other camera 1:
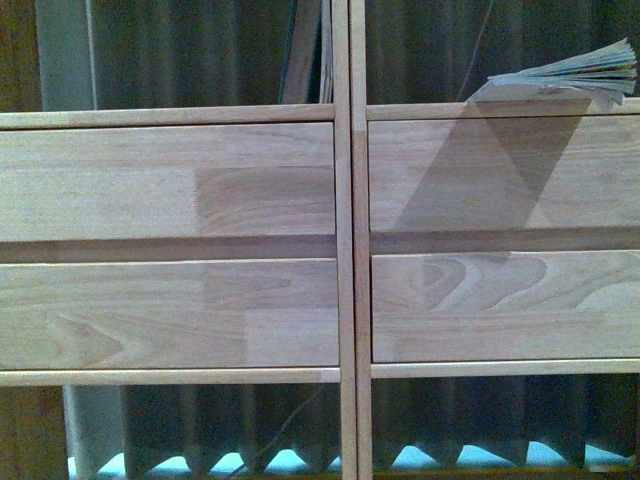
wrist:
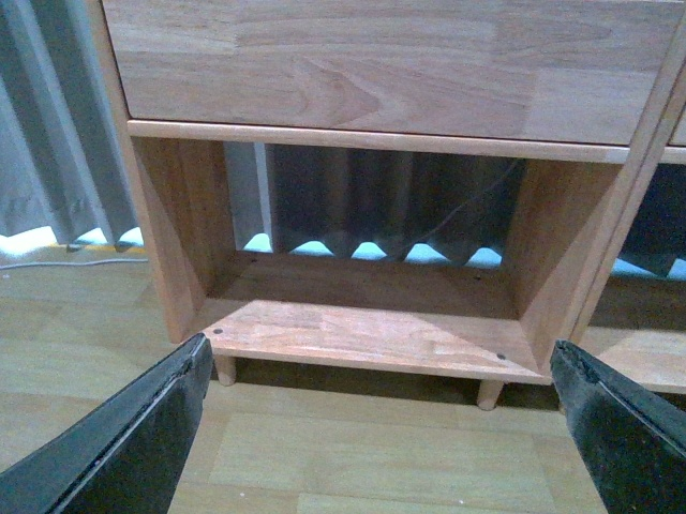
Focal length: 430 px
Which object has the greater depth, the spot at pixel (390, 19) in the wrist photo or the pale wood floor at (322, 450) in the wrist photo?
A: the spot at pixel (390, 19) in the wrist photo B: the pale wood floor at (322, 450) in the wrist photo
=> B: the pale wood floor at (322, 450) in the wrist photo
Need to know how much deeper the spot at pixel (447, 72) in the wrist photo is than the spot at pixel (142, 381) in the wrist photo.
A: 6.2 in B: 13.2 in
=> B: 13.2 in
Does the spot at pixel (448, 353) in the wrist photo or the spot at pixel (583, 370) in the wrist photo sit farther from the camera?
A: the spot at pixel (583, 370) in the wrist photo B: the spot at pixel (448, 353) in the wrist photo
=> B: the spot at pixel (448, 353) in the wrist photo
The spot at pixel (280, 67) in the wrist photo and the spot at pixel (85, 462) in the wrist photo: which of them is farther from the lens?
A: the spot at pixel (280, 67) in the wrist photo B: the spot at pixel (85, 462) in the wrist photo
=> A: the spot at pixel (280, 67) in the wrist photo
